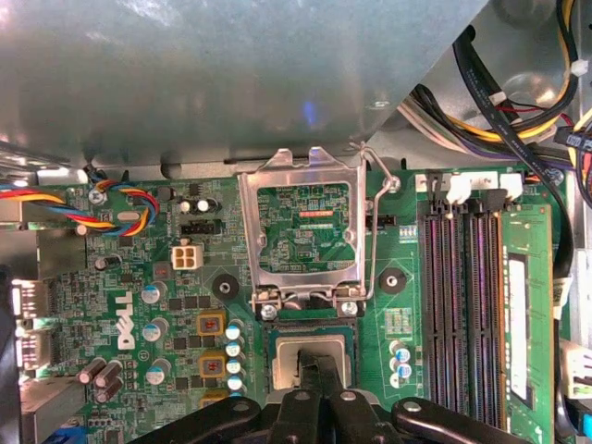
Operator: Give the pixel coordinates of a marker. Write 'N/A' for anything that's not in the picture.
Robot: N/A
